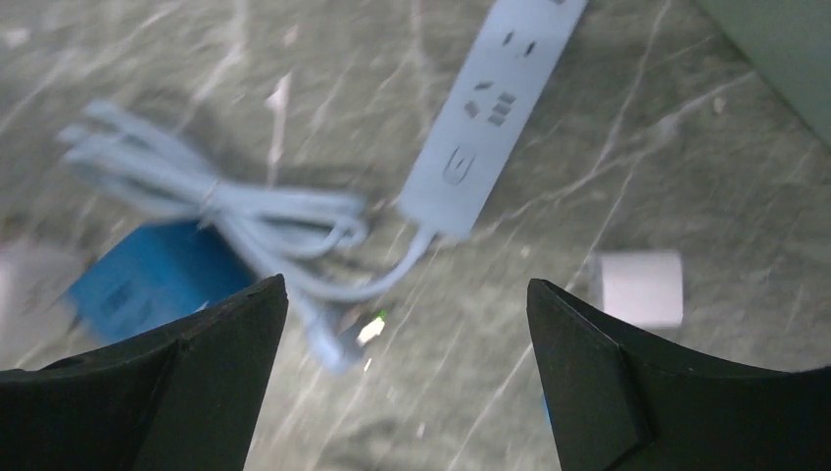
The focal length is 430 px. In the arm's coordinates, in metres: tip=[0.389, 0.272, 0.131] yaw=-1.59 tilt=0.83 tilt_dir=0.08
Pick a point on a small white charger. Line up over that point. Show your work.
Small white charger: at (643, 287)
Where the gripper would land: (435, 256)
Error right in the image ≈ 0.115 m
Error up in the image ≈ -0.014 m
Image right, in the arm's axes = (cos(yaw), sin(yaw)) = (cos(-1.59), sin(-1.59)) = (-0.019, -1.000)
Image up, in the arm's axes = (-sin(yaw), cos(yaw)) = (1.000, -0.019)
Move = error right × image right + error up × image up = 0.115 × (-0.019, -1.000) + (-0.014) × (1.000, -0.019) = (-0.016, -0.115) m
Target = tip + move = (0.389, 0.272) + (-0.016, -0.115) = (0.373, 0.157) m
Length of the move = √((-0.016)² + (-0.115)²) = 0.116 m
Already lined up (within 0.02 m)? 0.116 ≥ 0.02, so no
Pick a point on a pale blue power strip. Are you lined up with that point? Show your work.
Pale blue power strip: at (490, 129)
Where the gripper would land: (435, 256)
Error right in the image ≈ 0.033 m
Error up in the image ≈ 0.072 m
Image right, in the arm's axes = (cos(yaw), sin(yaw)) = (cos(-1.59), sin(-1.59)) = (-0.019, -1.000)
Image up, in the arm's axes = (-sin(yaw), cos(yaw)) = (1.000, -0.019)
Move = error right × image right + error up × image up = 0.033 × (-0.019, -1.000) + 0.072 × (1.000, -0.019) = (0.071, -0.034) m
Target = tip + move = (0.389, 0.272) + (0.071, -0.034) = (0.460, 0.238) m
Length of the move = √(0.071² + (-0.034)²) = 0.079 m
Lined up (within 0.02 m)? 0.079 ≥ 0.02, so no
